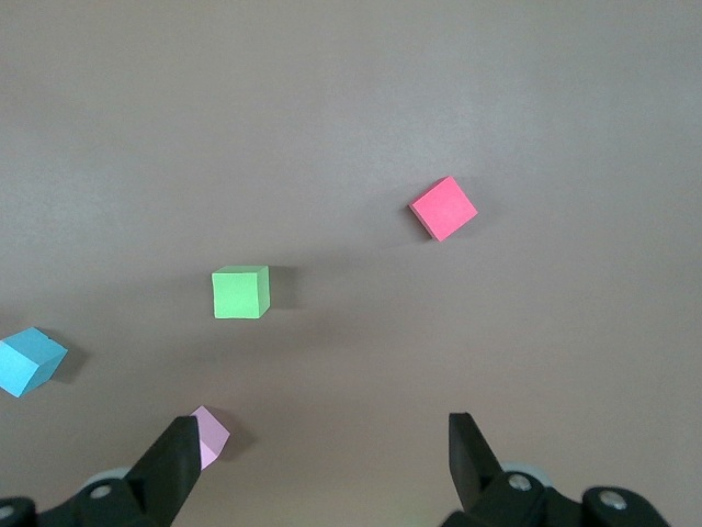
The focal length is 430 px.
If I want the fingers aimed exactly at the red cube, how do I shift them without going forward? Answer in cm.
12.7 centimetres right; 8.8 centimetres up
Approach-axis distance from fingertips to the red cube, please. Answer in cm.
about 37.1 centimetres
